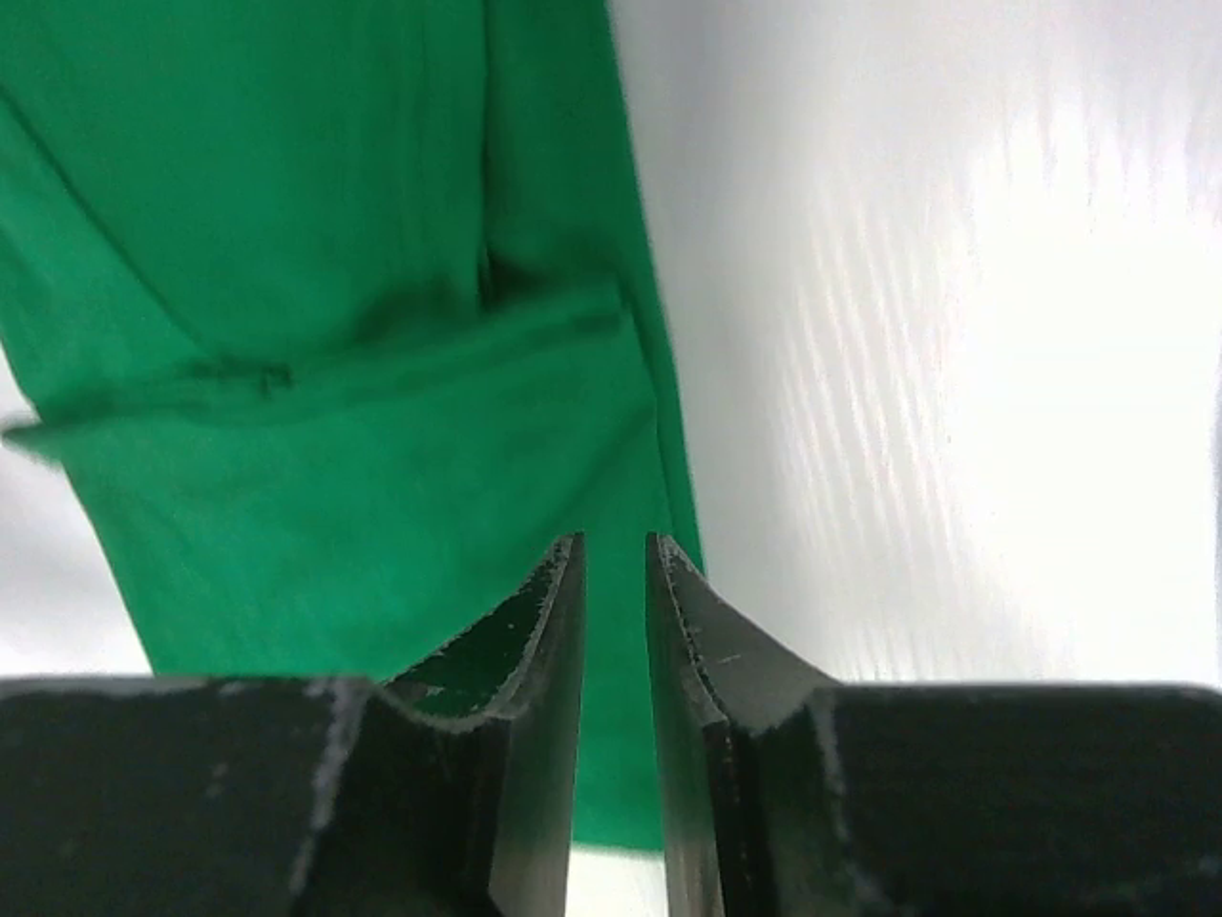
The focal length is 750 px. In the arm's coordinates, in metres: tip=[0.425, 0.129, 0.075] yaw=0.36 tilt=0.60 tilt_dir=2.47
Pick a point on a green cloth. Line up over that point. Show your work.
Green cloth: pixel (333, 329)
Going straight down, the gripper lands at: (690, 434)
Offset right in the image ≈ -0.108 m
Offset up in the image ≈ 0.025 m
Image right, in the arm's axes = (cos(yaw), sin(yaw)) = (cos(0.36), sin(0.36)) = (0.936, 0.352)
Image up, in the arm's axes = (-sin(yaw), cos(yaw)) = (-0.352, 0.936)
Move = offset right × image right + offset up × image up = -0.108 × (0.936, 0.352) + 0.025 × (-0.352, 0.936) = (-0.110, -0.015) m
Target = tip + move = (0.425, 0.129) + (-0.110, -0.015) = (0.315, 0.114) m
Length of the move = √((-0.110)² + (-0.015)²) = 0.111 m
Lined up to begin with (within 0.02 m)? 0.111 ≥ 0.02, so no
